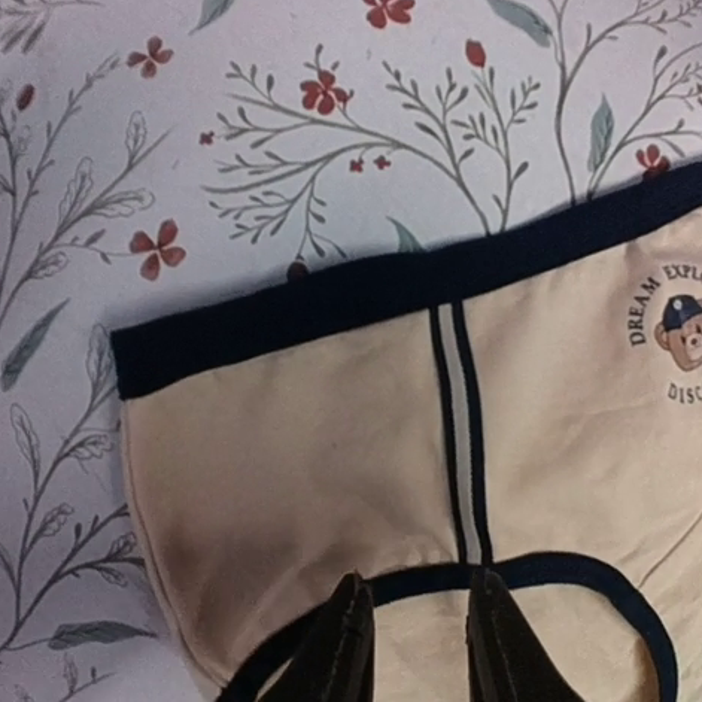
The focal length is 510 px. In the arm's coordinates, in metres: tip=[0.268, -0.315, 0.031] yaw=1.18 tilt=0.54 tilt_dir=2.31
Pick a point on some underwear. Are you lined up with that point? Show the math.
Underwear: at (608, 403)
Where the gripper would land: (398, 552)
Gap right in the image: about 0.056 m
Gap up in the image: about 0.035 m
Image right, in the arm's axes = (cos(yaw), sin(yaw)) = (cos(1.18), sin(1.18)) = (0.381, 0.925)
Image up, in the arm's axes = (-sin(yaw), cos(yaw)) = (-0.925, 0.381)
Move = gap right * image right + gap up * image up = 0.056 * (0.381, 0.925) + 0.035 * (-0.925, 0.381) = (-0.011, 0.065) m
Target = tip + move = (0.268, -0.315) + (-0.011, 0.065) = (0.257, -0.250) m
Distance to move = sqrt((-0.011)^2 + 0.065^2) = 0.066 m
Lined up (within 0.02 m)? 0.066 >= 0.02, so no
